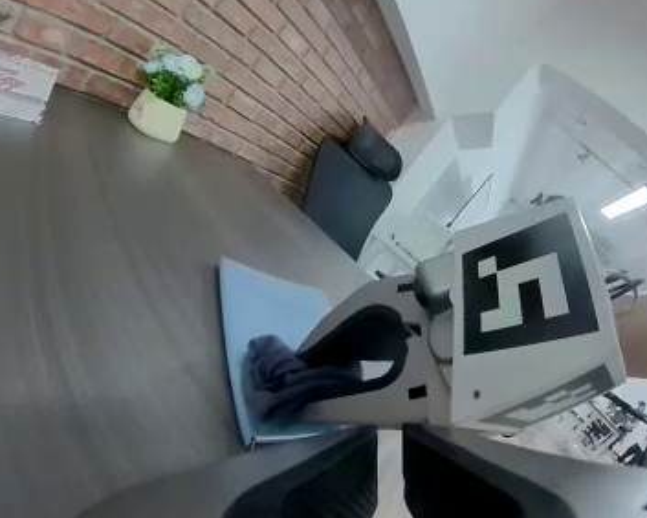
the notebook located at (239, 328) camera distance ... 245 millimetres
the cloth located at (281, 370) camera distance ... 173 millimetres
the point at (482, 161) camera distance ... 2154 millimetres
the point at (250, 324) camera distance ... 256 millimetres
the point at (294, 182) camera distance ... 1150 millimetres
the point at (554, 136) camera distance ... 2520 millimetres
